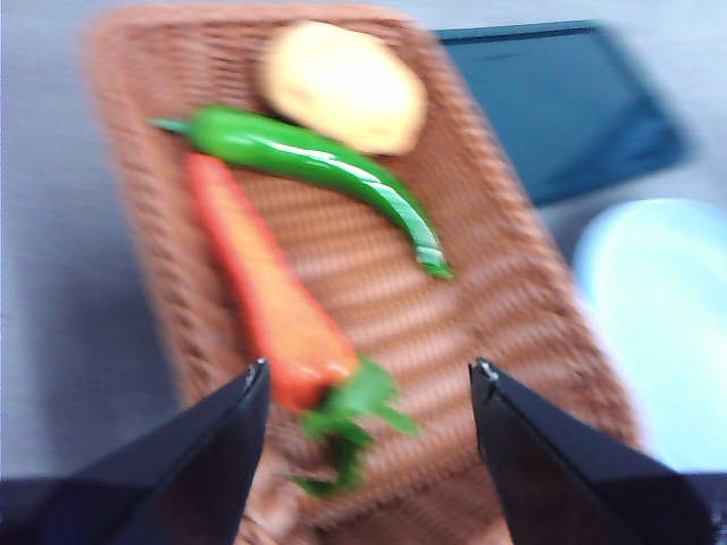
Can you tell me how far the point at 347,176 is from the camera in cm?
28.9

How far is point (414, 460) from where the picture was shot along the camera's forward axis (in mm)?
83

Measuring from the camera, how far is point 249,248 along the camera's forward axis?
0.249 m

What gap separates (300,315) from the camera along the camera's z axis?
0.782 feet

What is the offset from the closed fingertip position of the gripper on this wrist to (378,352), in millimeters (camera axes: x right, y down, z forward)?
(4, 16, 145)

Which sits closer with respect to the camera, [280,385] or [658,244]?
[280,385]

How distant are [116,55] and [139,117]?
0.034m

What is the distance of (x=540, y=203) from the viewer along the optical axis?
0.371 metres

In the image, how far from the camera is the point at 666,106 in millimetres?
470

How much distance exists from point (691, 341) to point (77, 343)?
0.378 m

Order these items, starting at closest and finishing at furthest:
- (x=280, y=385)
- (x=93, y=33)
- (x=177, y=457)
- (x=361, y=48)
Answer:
1. (x=177, y=457)
2. (x=280, y=385)
3. (x=93, y=33)
4. (x=361, y=48)

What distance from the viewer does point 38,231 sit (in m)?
0.263

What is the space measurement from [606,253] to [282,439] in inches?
9.99

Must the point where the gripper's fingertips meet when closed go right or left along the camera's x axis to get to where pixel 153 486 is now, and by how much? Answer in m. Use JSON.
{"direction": "left", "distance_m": 0.023}

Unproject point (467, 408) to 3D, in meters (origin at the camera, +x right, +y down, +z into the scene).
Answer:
(0.052, 0.074, 0.281)

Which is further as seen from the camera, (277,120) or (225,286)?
(277,120)

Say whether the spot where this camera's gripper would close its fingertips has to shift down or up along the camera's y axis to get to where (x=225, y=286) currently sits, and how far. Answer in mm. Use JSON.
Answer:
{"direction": "up", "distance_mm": 20}

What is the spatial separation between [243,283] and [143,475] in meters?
0.180

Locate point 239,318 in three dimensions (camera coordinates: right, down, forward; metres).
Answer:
(-0.063, 0.022, 0.245)

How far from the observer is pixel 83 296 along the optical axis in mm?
256

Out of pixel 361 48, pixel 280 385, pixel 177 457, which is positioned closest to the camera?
pixel 177 457

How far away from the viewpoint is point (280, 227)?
290 mm

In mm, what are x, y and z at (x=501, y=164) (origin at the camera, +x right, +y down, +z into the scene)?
(73, -61, 291)

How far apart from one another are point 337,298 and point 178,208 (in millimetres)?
93

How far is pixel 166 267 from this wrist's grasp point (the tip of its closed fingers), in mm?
123

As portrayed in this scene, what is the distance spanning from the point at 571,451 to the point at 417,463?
24 mm

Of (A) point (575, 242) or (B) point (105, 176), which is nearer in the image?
(B) point (105, 176)
